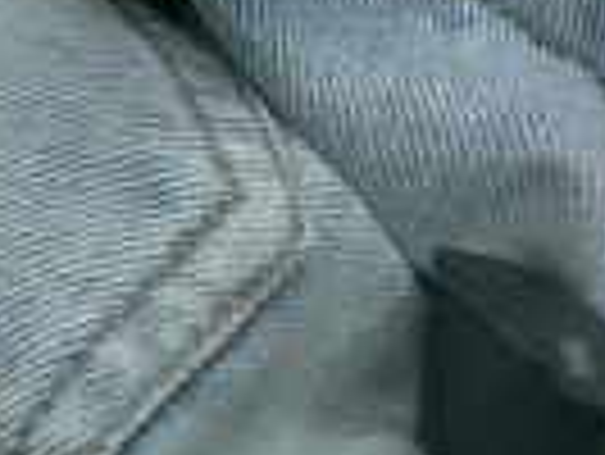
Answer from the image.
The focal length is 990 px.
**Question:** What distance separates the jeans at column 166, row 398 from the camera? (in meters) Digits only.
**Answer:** 0.081

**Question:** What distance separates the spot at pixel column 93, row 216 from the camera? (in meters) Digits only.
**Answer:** 0.099

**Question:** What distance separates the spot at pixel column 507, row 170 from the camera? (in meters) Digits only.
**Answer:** 0.093

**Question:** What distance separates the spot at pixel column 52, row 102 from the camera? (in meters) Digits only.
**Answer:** 0.108

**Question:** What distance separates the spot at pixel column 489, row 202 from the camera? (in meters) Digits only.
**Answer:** 0.094

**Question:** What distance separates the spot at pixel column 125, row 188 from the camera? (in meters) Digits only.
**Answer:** 0.103

